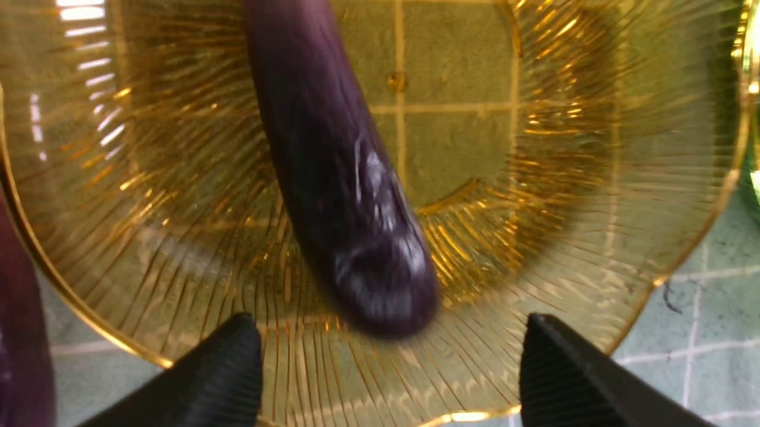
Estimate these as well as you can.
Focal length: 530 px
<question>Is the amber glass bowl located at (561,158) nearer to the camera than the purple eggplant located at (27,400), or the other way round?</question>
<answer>The purple eggplant</answer>
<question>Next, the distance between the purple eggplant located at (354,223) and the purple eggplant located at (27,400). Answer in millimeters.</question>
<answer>130 mm</answer>
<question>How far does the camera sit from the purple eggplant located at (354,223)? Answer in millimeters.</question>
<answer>161 mm</answer>
